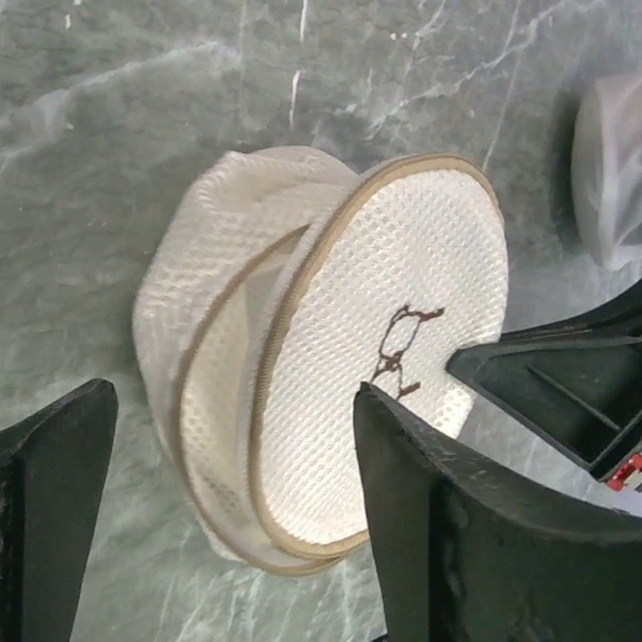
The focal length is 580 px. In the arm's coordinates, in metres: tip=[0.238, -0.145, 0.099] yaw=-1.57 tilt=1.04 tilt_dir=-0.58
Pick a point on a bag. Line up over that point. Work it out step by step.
Bag: pixel (327, 277)
Where the gripper would land: (77, 355)
Offset right in the picture ≈ 0.047 m
Offset up in the picture ≈ 0.030 m
Picture right, in the arm's axes = (cos(yaw), sin(yaw)) = (cos(-1.57), sin(-1.57)) = (0.001, -1.000)
Picture up, in the arm's axes = (-sin(yaw), cos(yaw)) = (1.000, 0.001)
Move = offset right × picture right + offset up × picture up = 0.047 × (0.001, -1.000) + 0.030 × (1.000, 0.001) = (0.030, -0.047) m
Target = tip + move = (0.238, -0.145) + (0.030, -0.047) = (0.268, -0.192) m
Distance to move = √(0.030² + (-0.047)²) = 0.056 m
Lined up to begin with (within 0.02 m)? 0.056 ≥ 0.02, so no
